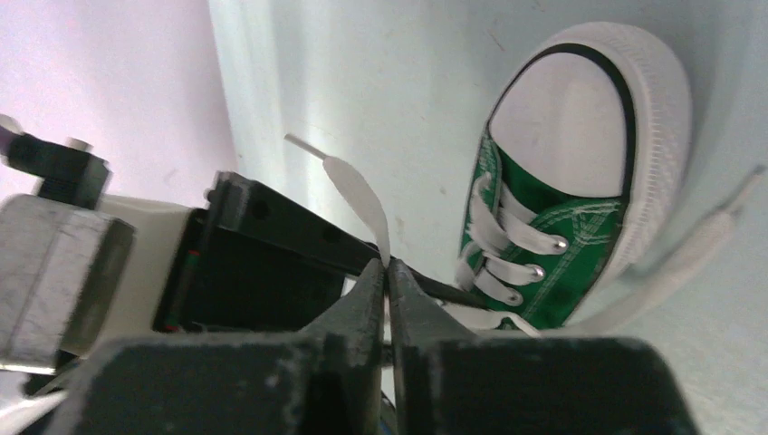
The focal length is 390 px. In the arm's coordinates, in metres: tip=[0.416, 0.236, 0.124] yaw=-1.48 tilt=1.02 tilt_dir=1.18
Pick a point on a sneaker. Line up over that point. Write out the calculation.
Sneaker: at (582, 154)
Spot straight below the gripper: (492, 221)
Error right in the image ≈ 0.029 m
Error up in the image ≈ 0.038 m
Image right, in the arm's axes = (cos(yaw), sin(yaw)) = (cos(-1.48), sin(-1.48)) = (0.091, -0.996)
Image up, in the arm's axes = (-sin(yaw), cos(yaw)) = (0.996, 0.091)
Move = error right × image right + error up × image up = 0.029 × (0.091, -0.996) + 0.038 × (0.996, 0.091) = (0.040, -0.025) m
New position = tip + move = (0.416, 0.236) + (0.040, -0.025) = (0.456, 0.211) m
Distance to move = √(0.040² + (-0.025)²) = 0.047 m
Lined up before the move (within 0.02 m)? 0.047 ≥ 0.02, so no
